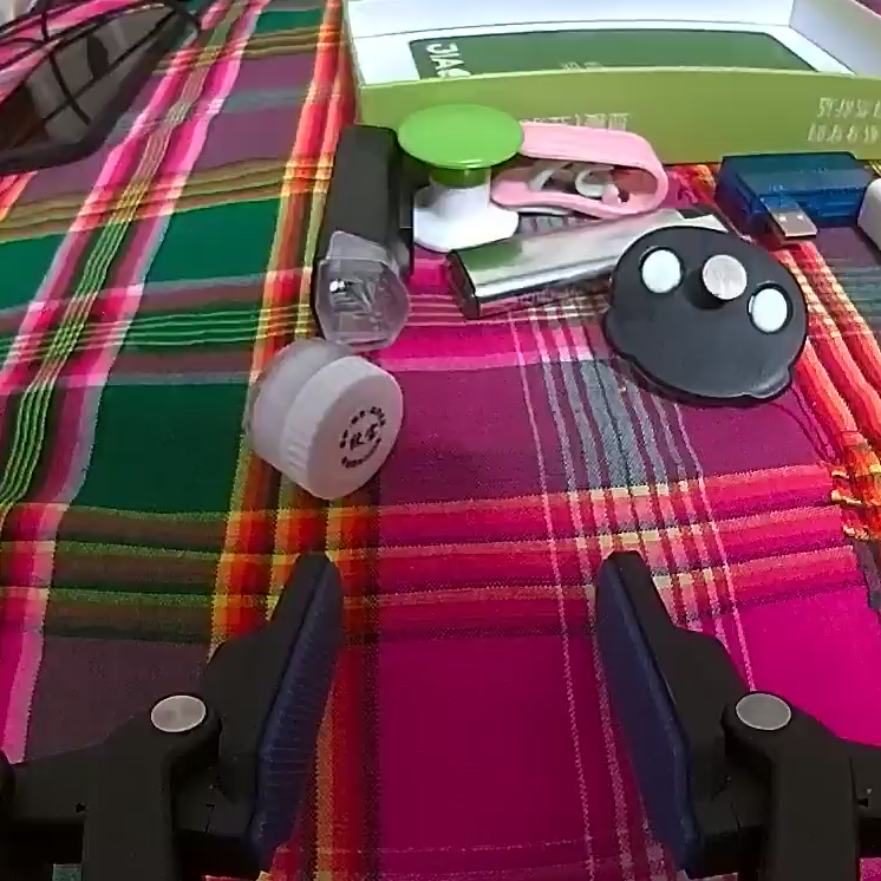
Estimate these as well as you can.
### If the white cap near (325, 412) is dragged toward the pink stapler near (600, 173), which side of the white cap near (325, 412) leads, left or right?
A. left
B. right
B

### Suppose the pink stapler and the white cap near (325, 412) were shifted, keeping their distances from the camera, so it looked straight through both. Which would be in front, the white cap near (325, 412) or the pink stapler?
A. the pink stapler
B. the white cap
B

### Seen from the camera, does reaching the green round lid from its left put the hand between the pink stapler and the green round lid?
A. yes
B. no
B

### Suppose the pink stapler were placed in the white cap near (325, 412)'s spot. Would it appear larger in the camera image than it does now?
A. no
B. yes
B

